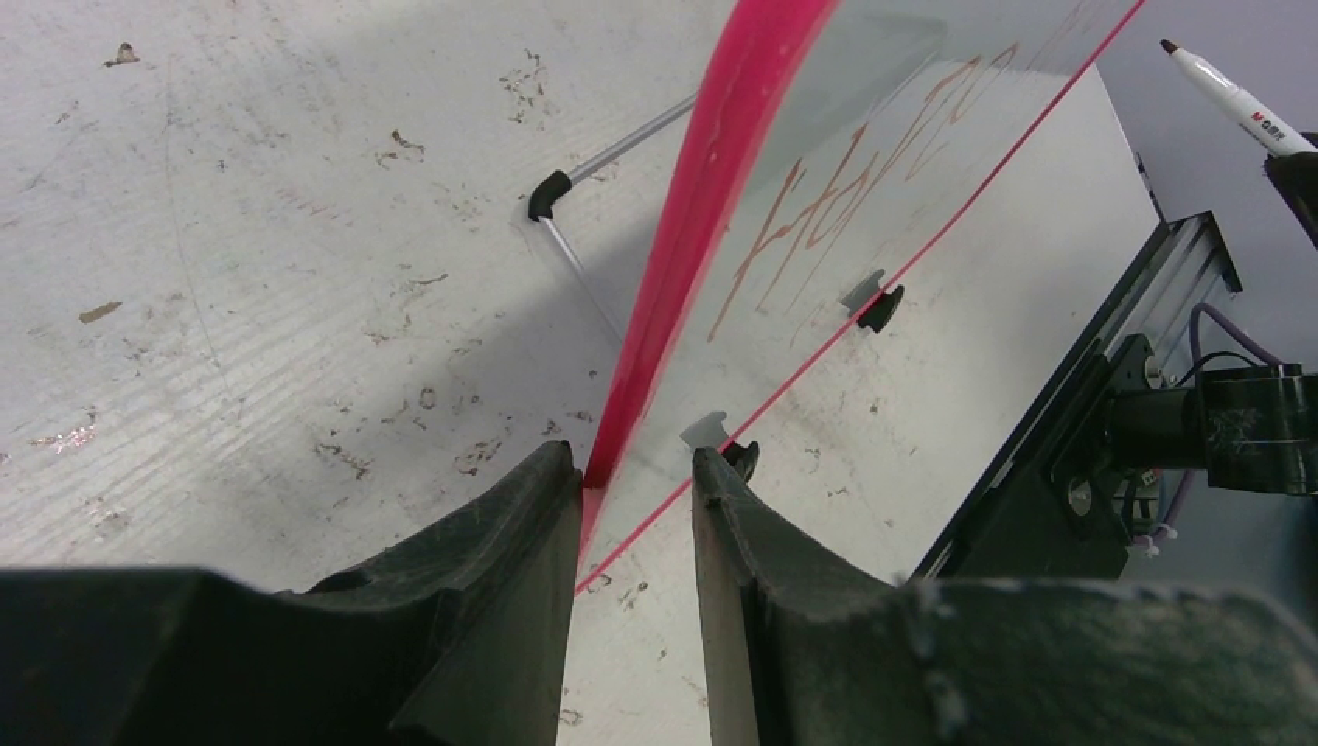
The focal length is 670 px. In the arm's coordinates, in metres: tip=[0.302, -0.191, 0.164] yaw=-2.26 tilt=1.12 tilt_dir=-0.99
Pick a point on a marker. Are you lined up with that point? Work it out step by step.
Marker: at (1251, 115)
Going straight down, the gripper lands at: (456, 467)
Gap right in the picture ≈ 0.265 m
Gap up in the picture ≈ 0.145 m
Picture right, in the arm's axes = (cos(yaw), sin(yaw)) = (cos(-2.26), sin(-2.26)) = (-0.636, -0.772)
Picture up, in the arm's axes = (-sin(yaw), cos(yaw)) = (0.772, -0.636)
Move = gap right * picture right + gap up * picture up = 0.265 * (-0.636, -0.772) + 0.145 * (0.772, -0.636) = (-0.057, -0.297) m
Target = tip + move = (0.302, -0.191) + (-0.057, -0.297) = (0.245, -0.488) m
Distance to move = sqrt((-0.057)^2 + (-0.297)^2) = 0.302 m
Lined up (within 0.02 m)? 0.302 >= 0.02, so no
